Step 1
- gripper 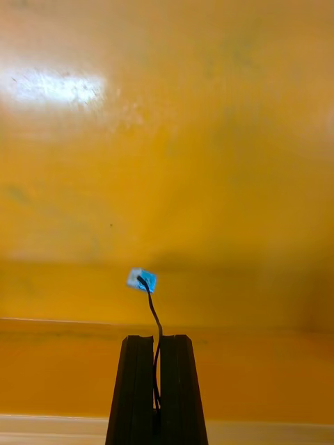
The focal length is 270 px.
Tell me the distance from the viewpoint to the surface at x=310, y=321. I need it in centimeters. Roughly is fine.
21cm
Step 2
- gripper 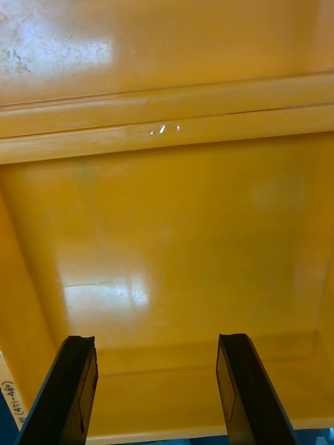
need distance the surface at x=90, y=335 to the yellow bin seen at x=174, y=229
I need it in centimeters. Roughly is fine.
16cm
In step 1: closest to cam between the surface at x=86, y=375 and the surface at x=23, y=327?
the surface at x=86, y=375
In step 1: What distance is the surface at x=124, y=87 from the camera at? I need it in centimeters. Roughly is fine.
15cm
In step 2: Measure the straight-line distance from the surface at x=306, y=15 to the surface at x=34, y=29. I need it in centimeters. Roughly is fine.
20cm
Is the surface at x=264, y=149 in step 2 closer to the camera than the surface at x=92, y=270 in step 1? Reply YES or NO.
NO
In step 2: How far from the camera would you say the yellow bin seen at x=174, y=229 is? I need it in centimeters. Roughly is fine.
26cm
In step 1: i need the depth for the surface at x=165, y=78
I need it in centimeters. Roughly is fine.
15cm
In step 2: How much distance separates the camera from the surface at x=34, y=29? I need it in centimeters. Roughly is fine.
19cm
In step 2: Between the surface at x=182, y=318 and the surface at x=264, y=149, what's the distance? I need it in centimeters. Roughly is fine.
19cm
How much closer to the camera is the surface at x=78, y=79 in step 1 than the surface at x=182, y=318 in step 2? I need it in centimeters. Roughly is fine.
15cm
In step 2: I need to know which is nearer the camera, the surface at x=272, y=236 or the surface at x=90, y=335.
the surface at x=272, y=236
